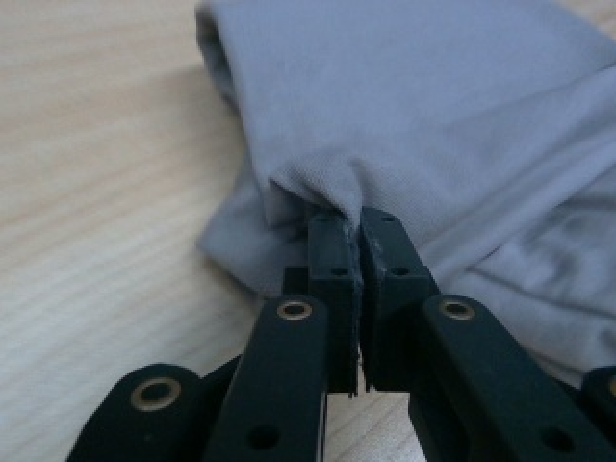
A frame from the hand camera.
**Question:** Do you think the point at (154, 25) or the point at (372, 291) is closer to the camera? Format: JSON
**Answer:** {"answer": "point at (372, 291)"}

**Question:** Do you think the point at (430, 320) or the point at (364, 397) is closer to the camera? Format: JSON
**Answer:** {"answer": "point at (430, 320)"}

**Question:** Do you think the point at (145, 141) or the point at (43, 351) is closer to the camera? Format: JSON
**Answer:** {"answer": "point at (43, 351)"}

**Question:** Could you estimate how far the point at (151, 33) is from the camera, in millimeters? No need to be exact. Format: JSON
**Answer:** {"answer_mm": 190}

**Question:** Estimate the real-world distance between the point at (154, 25) and the point at (151, 33). Report lengths in millimeters. No need to be exact. Format: JSON
**Answer:** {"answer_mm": 7}

